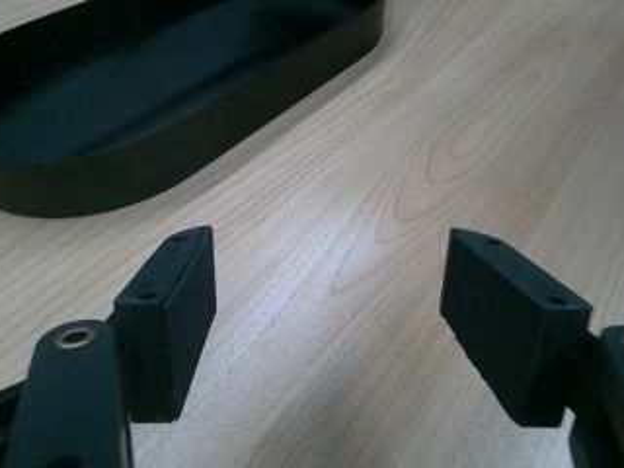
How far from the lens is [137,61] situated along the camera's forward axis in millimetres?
267

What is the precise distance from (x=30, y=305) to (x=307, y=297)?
10.4 centimetres

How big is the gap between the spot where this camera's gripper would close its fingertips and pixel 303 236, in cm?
6.2

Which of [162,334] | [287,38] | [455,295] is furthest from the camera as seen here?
[287,38]

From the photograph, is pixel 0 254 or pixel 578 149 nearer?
pixel 0 254

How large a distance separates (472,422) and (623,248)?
0.10 meters

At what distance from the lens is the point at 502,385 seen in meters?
0.08

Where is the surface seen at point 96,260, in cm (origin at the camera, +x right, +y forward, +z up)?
(-8.7, 16.5, -1.1)

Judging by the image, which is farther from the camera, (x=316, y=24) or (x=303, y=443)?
(x=316, y=24)

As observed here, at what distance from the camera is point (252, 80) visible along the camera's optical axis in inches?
7.99

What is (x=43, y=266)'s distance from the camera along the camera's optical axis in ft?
0.54

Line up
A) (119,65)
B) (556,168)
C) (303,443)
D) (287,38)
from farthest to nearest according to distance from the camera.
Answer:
(287,38) > (119,65) > (556,168) > (303,443)

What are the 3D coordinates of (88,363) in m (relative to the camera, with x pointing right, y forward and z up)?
(-0.033, 0.060, -0.019)

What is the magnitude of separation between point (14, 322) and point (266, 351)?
0.09 metres

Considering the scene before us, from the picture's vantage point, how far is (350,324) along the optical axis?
0.484 ft

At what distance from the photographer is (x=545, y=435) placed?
12.3cm

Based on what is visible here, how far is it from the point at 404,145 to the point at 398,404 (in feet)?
0.42

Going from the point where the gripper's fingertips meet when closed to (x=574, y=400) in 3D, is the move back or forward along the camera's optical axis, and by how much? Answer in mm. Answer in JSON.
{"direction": "back", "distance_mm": 43}

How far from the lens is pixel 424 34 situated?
0.968 ft

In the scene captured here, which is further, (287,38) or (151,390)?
(287,38)

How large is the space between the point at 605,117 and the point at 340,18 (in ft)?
0.61

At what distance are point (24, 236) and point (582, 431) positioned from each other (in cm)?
19.8

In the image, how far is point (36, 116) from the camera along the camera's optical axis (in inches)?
8.96

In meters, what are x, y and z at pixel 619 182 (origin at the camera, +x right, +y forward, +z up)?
(0.136, 0.195, 0.023)

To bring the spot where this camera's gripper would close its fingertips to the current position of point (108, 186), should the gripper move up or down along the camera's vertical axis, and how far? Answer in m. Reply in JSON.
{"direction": "up", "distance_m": 0.027}

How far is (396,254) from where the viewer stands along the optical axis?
0.17m

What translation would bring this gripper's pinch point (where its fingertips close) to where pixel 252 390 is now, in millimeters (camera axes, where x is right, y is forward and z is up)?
(-23, 19, -43)
